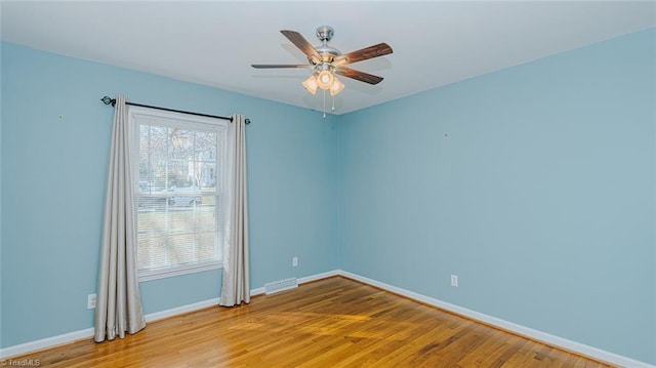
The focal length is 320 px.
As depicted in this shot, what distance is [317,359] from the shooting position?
2637mm

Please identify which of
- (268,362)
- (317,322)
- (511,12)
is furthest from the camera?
(317,322)

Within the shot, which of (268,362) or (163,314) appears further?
(163,314)

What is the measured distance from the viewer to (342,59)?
2.15 meters

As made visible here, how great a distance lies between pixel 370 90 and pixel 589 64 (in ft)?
6.80

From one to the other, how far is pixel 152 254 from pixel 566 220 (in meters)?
3.99

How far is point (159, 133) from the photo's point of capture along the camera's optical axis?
3453 mm

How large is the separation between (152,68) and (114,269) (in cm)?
197

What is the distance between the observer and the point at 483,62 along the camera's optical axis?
306 cm

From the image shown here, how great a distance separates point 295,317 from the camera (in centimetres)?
348

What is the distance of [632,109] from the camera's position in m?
2.49

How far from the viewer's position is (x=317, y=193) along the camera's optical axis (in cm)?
487

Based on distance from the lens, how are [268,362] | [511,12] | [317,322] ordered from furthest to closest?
[317,322] → [268,362] → [511,12]

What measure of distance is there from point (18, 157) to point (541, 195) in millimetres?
4572

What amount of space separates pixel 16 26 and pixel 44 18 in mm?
318

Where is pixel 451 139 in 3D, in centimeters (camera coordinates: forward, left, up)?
(369, -141, 50)

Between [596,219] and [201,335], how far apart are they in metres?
3.60

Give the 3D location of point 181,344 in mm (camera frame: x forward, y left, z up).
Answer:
(2859, 1295, -1427)

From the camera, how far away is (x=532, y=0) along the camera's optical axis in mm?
2059

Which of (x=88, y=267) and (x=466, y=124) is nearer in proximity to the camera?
(x=88, y=267)

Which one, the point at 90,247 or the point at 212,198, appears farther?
the point at 212,198

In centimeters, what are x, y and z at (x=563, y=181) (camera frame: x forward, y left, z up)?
(283, -206, 2)

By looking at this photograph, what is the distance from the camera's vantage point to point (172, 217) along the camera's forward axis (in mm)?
3537
